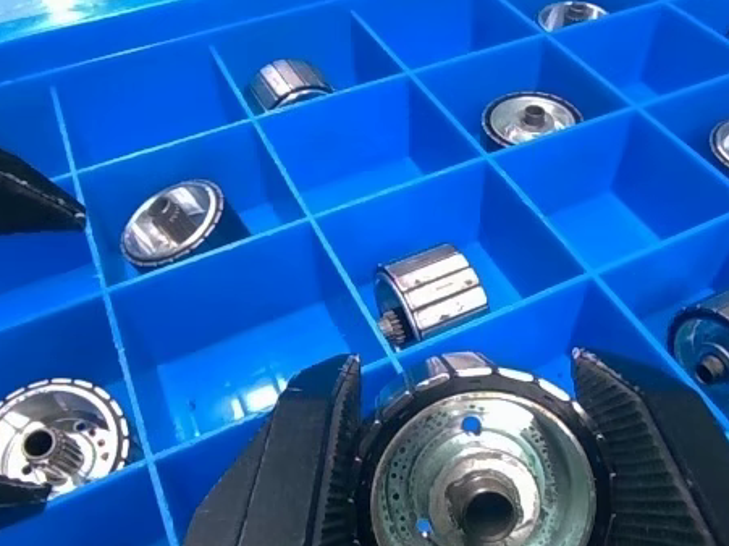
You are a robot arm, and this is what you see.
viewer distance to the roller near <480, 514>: 8.1 cm
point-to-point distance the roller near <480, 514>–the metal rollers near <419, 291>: 8.9 cm
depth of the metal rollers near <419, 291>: 16.7 cm
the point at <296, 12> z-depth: 22.5 cm
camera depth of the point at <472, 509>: 8.1 cm
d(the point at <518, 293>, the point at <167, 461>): 11.3 cm
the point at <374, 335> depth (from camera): 15.5 cm
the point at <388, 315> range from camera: 17.5 cm
